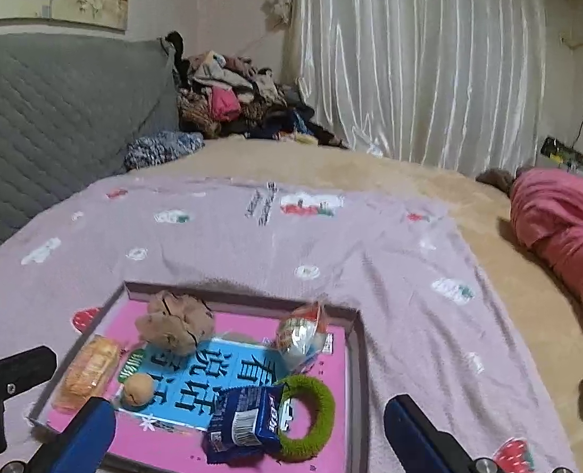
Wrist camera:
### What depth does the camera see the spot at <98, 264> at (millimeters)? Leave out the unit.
463

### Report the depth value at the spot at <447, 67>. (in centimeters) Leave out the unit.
213.2

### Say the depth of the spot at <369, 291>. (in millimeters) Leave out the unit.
447

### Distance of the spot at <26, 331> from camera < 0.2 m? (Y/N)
N

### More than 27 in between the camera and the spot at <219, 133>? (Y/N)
Y

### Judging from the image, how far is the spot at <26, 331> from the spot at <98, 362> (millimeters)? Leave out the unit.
164

